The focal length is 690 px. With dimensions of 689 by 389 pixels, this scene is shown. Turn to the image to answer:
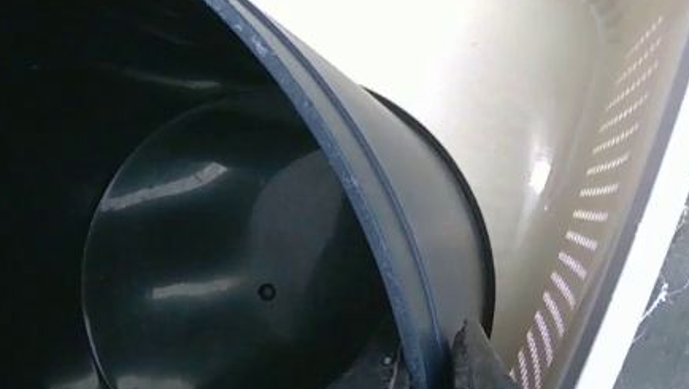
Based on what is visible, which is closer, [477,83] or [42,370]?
[42,370]

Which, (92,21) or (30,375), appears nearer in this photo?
(92,21)

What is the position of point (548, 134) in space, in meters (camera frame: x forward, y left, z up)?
(0.354, -0.108, 0.032)

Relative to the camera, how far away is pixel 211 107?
0.244 metres

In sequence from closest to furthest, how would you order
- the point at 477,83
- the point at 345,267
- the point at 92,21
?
the point at 92,21 → the point at 345,267 → the point at 477,83

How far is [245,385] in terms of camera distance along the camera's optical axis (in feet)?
0.758

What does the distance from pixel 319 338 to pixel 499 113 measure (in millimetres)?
184

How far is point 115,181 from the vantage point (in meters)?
0.248

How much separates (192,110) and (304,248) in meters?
0.061

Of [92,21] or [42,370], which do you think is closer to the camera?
[92,21]

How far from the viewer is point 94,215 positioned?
0.247 metres

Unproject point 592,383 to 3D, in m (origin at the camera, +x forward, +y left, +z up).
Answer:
(0.165, -0.063, -0.048)

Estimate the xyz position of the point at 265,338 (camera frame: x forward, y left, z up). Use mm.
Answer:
(233, 25, -48)

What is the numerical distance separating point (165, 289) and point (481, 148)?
0.189 m

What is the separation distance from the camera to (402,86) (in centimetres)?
37.2

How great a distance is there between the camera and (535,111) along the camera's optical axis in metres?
0.356

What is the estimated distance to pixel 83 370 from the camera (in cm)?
23.9

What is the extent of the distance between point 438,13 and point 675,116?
0.220m

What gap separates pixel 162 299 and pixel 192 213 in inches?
1.21

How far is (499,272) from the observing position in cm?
35.6

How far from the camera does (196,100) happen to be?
24.3 cm

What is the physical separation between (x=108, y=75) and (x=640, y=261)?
0.543 ft

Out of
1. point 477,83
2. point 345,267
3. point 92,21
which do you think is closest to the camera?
point 92,21
